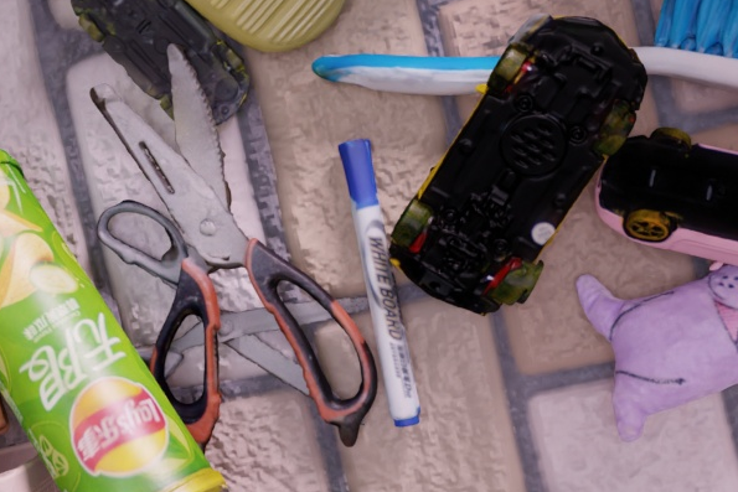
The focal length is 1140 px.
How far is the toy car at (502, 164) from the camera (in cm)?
53.1
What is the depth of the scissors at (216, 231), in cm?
58.0
